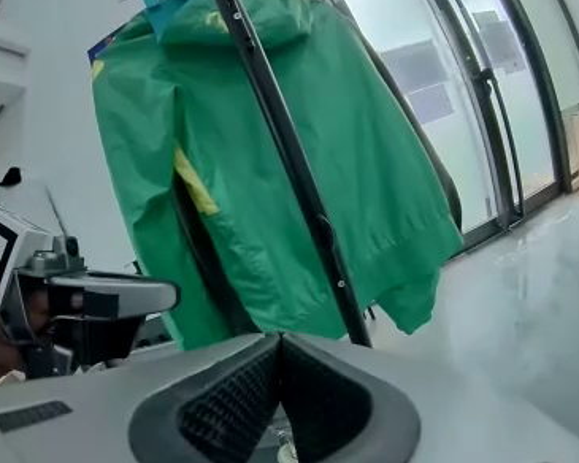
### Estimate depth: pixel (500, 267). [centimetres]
About 130.2 centimetres.

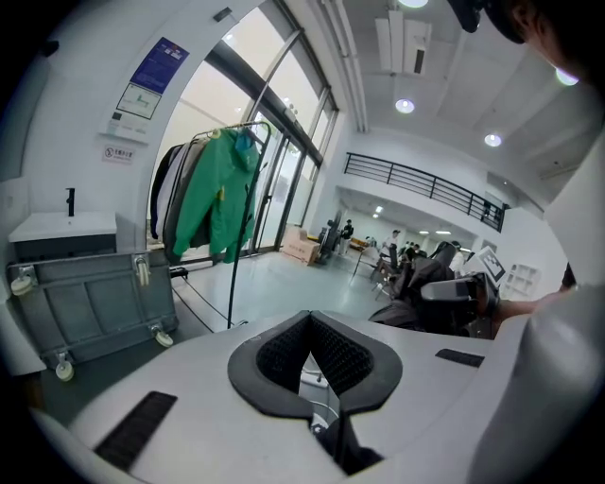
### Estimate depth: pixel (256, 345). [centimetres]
About 6.0 centimetres.

